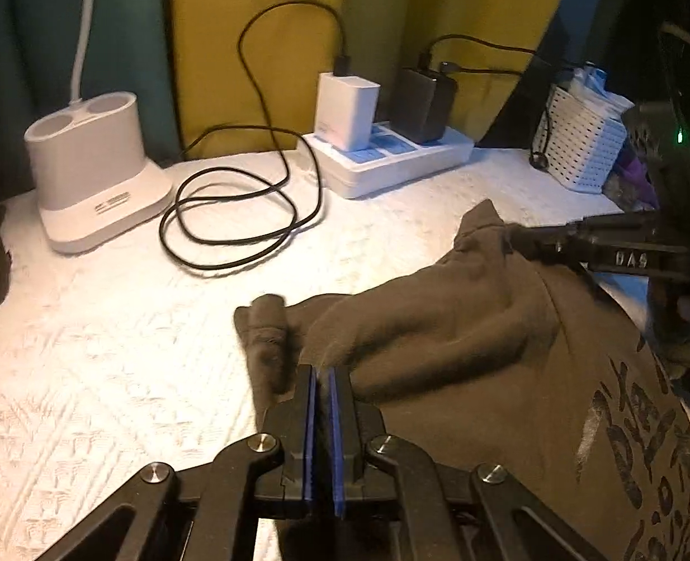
Relative to the camera, the point at column 224, row 357 sits at a depth of 5.9 in.
From the lens, the point at column 444, row 31 is about 10.4 in away.
Measured from the camera, the point at column 186, row 245 is 7.7 in away.
The range from the camera to the point at column 206, row 416 is 5.1 in.
The range from the camera to the point at column 87, row 488 is 3.6 in.
The distance between the lens and the point at column 371, row 422 is 3.4 in.
The range from the camera to the point at column 363, row 538 is 3.6 in.
